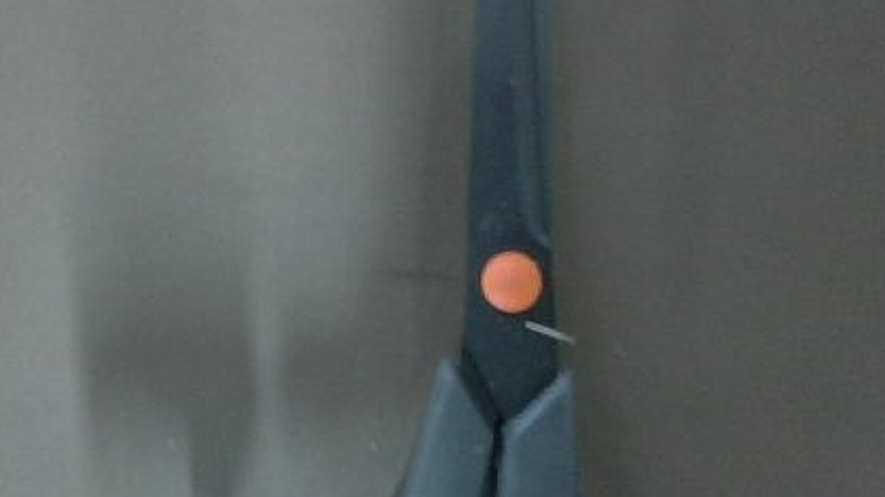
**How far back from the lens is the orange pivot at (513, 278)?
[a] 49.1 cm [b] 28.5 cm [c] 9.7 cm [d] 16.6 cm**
[d] 16.6 cm

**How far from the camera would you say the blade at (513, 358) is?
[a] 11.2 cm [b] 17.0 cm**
[b] 17.0 cm

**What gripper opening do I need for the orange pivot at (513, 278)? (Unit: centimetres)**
1.1 cm

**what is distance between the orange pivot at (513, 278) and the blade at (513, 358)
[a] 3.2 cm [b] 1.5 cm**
[b] 1.5 cm

